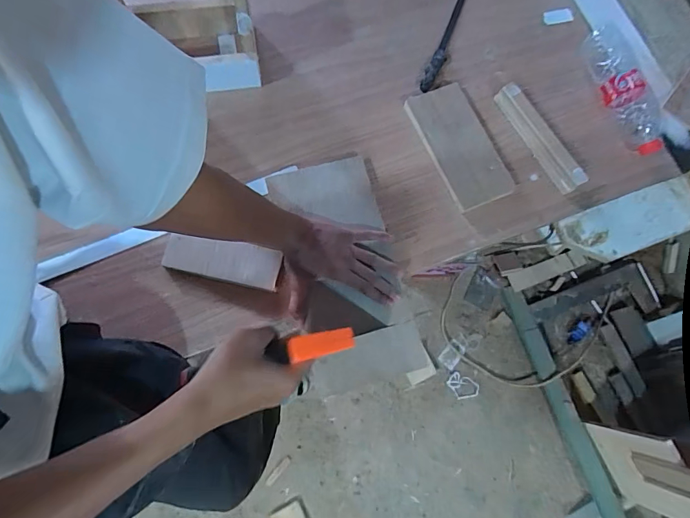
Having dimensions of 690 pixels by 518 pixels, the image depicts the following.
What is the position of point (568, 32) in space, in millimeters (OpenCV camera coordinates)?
(404, -408, 750)

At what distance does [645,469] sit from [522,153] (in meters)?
0.883

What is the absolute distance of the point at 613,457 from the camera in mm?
1106

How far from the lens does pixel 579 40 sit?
73.7 centimetres

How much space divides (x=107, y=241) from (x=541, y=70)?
0.760m

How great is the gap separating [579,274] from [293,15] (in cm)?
115.7

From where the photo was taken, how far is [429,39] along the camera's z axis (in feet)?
2.366

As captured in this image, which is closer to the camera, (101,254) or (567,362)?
(101,254)

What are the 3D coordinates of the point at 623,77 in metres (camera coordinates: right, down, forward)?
(0.445, -0.290, 0.666)

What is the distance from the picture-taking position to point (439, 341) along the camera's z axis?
1337 mm

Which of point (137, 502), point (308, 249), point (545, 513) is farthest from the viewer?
point (545, 513)

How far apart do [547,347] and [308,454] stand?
80.7 centimetres

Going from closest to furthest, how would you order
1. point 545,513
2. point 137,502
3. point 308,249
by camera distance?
point 137,502 < point 308,249 < point 545,513

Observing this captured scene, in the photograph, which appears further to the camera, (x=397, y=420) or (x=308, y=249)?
(x=397, y=420)

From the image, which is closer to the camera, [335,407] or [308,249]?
[308,249]

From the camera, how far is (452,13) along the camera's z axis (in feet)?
2.424

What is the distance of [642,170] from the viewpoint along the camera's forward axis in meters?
0.673

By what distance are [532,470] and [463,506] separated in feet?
0.743

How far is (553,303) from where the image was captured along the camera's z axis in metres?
1.331

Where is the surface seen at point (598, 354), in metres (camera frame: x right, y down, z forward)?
(0.796, 0.299, 1.306)

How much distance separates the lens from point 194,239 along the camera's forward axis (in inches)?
23.49

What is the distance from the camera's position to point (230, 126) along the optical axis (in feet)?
2.202

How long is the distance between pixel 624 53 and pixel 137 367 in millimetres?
852
